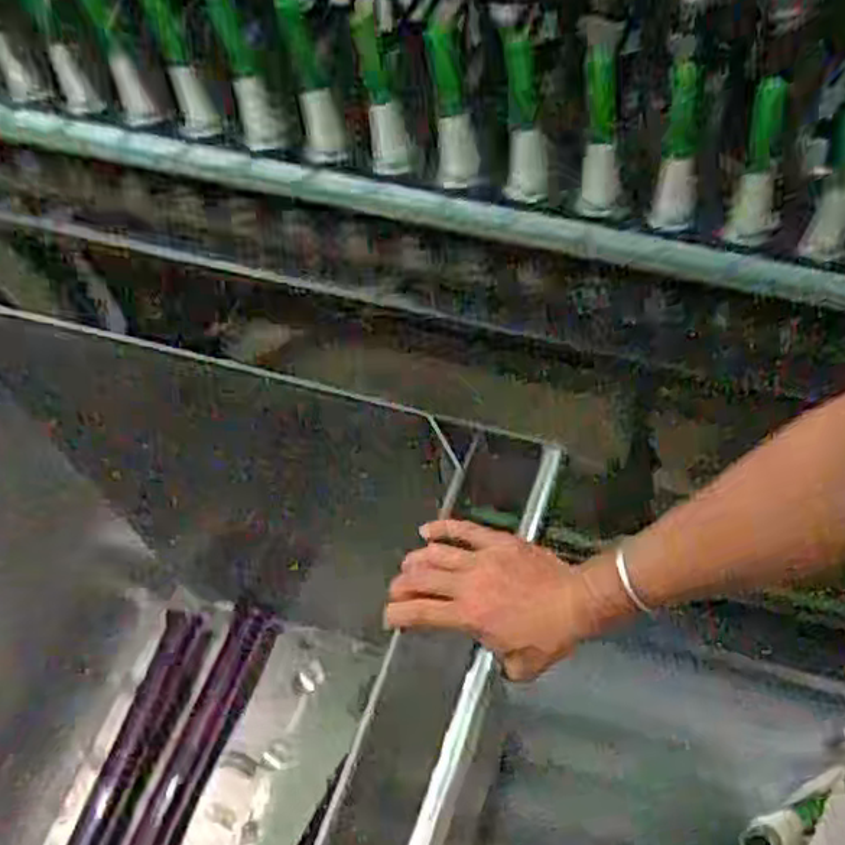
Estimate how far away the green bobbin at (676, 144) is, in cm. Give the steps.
Endpoints: (694, 57), (668, 233)
Physical size ≈ 15.1 cm
Apparent size = √((694 − 668)² + (233 − 57)²) = 178 px
Focal length ≈ 920 px
Depth = focal length × physical size / apparent size = 920 × 15.1 / 178 = 78.0 cm
